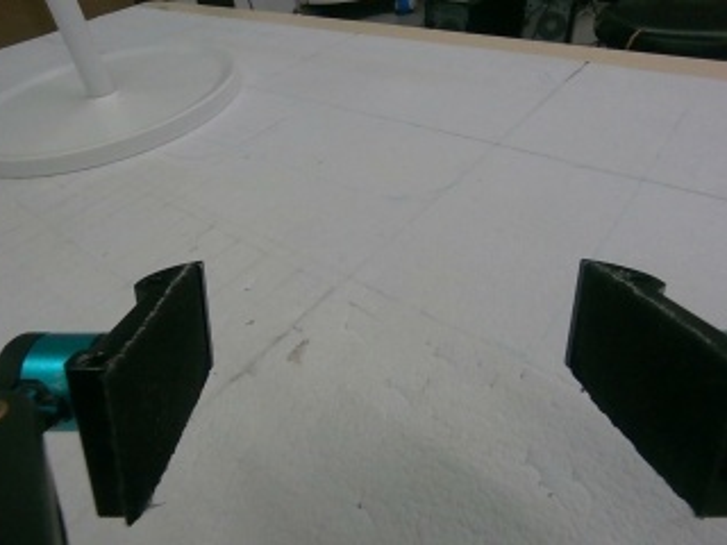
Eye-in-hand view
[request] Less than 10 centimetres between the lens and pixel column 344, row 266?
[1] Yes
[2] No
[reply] [2]
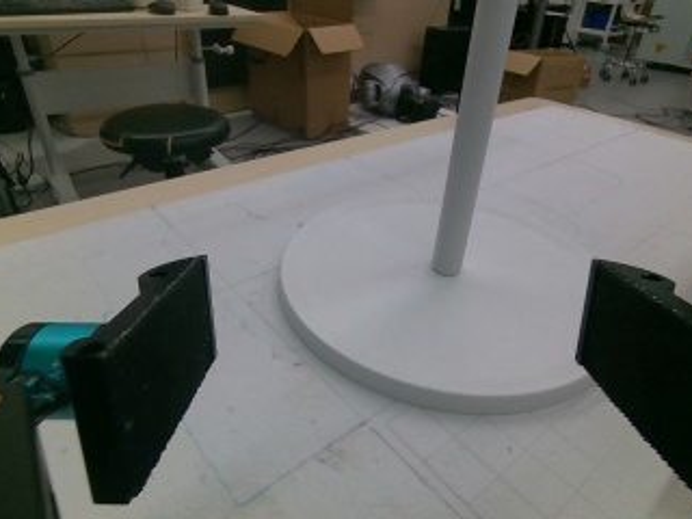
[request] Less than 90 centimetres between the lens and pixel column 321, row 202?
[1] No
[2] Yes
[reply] [2]
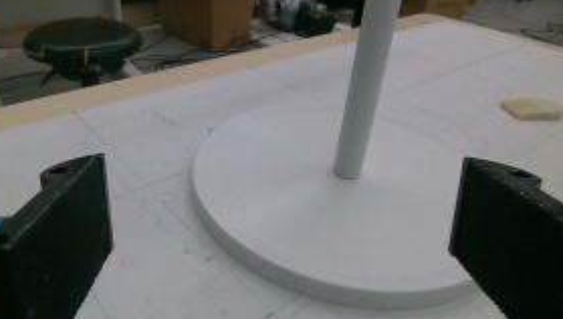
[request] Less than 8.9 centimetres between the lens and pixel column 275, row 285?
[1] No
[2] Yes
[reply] [1]
